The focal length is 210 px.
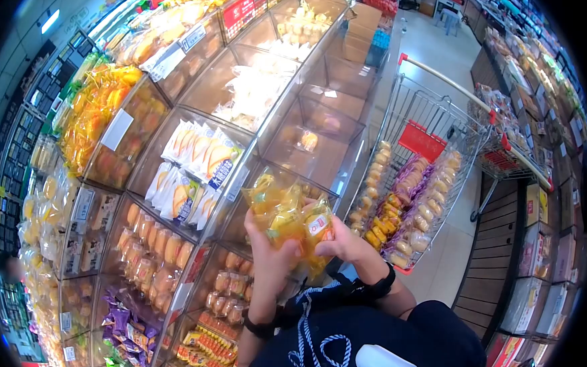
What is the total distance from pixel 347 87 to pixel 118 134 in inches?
42.10

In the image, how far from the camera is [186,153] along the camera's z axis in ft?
1.723

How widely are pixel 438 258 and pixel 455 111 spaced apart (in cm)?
112.1

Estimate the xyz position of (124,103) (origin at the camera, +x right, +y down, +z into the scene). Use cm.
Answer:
(-40.1, -20.0, 34.0)

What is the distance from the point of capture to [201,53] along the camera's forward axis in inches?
20.48

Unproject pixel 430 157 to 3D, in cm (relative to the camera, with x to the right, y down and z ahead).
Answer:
(68.0, -13.6, 85.4)

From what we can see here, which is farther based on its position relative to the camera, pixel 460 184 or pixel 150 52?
pixel 460 184

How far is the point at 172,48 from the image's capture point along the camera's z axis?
37.6cm

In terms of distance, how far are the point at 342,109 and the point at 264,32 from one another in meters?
0.537

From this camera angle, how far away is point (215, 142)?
0.521 m

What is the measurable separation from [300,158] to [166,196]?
0.591m

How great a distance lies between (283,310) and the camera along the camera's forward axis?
0.326 metres

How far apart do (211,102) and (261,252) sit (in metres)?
0.632

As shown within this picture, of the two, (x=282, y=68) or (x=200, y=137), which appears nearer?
(x=200, y=137)

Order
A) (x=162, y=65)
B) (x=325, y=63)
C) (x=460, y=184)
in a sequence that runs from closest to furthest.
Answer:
(x=162, y=65)
(x=460, y=184)
(x=325, y=63)

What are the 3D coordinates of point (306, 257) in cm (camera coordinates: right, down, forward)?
(2.0, 10.4, 27.7)

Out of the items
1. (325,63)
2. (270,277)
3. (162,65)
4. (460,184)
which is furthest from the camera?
(325,63)

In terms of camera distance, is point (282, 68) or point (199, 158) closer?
point (199, 158)

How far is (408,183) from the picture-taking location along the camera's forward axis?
0.830 m

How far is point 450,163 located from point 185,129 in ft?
3.476

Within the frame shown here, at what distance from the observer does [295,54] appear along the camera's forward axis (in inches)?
31.58

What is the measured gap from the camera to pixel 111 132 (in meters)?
0.326

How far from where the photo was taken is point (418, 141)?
85.2cm
